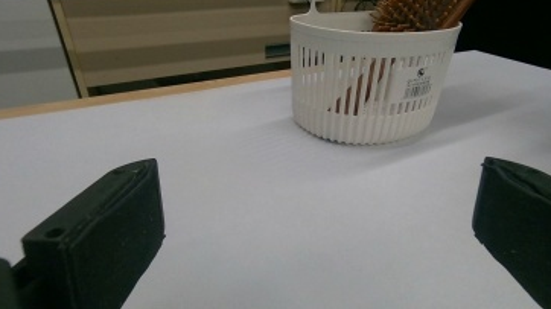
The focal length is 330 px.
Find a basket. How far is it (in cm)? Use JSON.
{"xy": [367, 75], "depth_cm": 26.5}
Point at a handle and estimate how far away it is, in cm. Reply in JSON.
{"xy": [314, 11], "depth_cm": 32.2}
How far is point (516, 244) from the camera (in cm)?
7.8
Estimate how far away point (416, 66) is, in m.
0.268
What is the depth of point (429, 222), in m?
0.217
